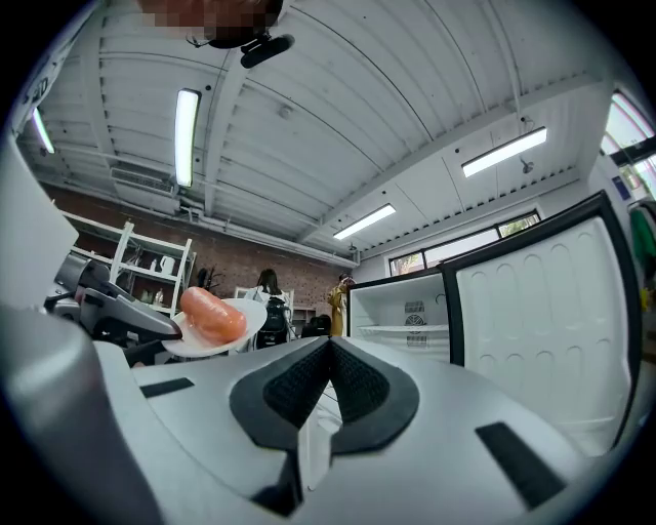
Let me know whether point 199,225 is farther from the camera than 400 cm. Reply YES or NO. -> NO
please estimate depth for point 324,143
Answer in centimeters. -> 146.4 cm or so.
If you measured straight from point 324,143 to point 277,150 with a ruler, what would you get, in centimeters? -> roughly 56.1 cm
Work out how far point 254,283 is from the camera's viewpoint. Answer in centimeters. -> Approximately 274.5 cm.
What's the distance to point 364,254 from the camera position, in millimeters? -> I'd estimate 4128 mm.
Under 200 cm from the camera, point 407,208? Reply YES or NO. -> NO
